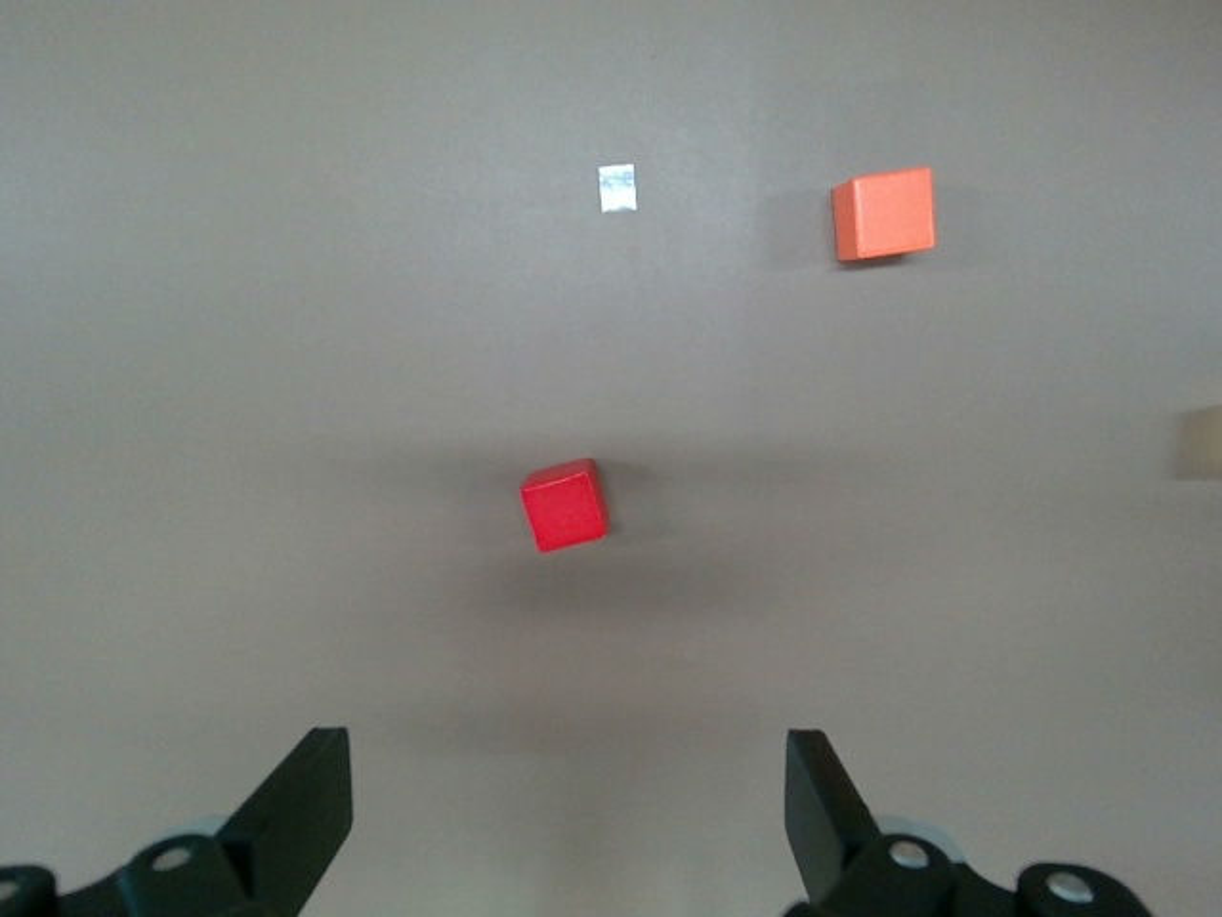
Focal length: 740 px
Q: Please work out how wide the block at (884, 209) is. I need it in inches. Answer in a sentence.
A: The real-world width of the block at (884, 209) is close to 2.4 in.
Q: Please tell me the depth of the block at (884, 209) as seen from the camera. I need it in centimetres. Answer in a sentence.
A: Measured from the camera, the block at (884, 209) is 46.2 cm away.
